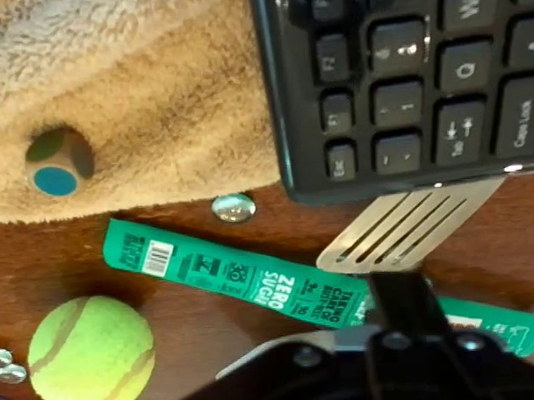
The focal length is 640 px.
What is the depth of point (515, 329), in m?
0.351
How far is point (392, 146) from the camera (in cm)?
19.8
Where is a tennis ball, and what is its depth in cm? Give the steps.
Pixel: (93, 341)
Edge pixels: (28, 357), (154, 357)
Apparent span = 154 − 28 = 126 px
Physical span ≈ 6.1 cm
Distance from the camera = focal length × physical span / apparent span = 640 × 6.1 / 126 = 31.0 cm
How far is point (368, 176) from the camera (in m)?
0.210
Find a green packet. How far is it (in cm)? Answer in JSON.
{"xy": [320, 297], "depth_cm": 32.3}
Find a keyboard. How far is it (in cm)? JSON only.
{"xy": [484, 52], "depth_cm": 17.6}
